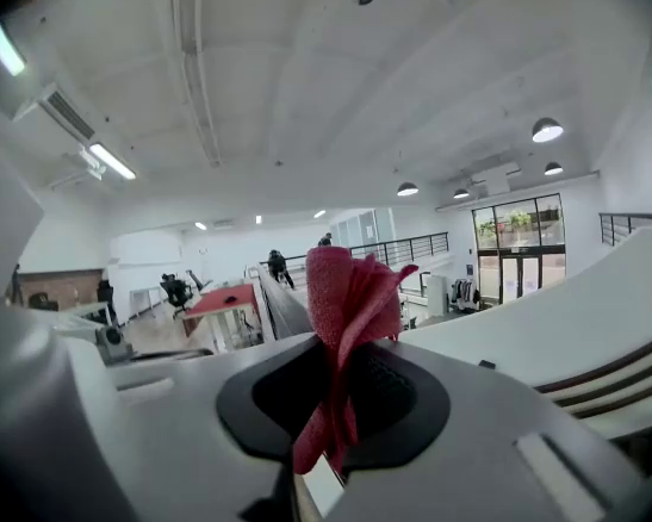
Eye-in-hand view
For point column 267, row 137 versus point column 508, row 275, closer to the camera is point column 267, row 137.
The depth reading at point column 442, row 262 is 5.8 m.
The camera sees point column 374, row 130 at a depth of 2.9 m.
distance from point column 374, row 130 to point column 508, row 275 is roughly 6.1 m
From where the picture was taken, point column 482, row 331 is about 1.1 m away.
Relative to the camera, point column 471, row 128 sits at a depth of 2.4 m.
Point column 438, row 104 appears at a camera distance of 2.0 m.
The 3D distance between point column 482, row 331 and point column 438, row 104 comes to 3.4 m.
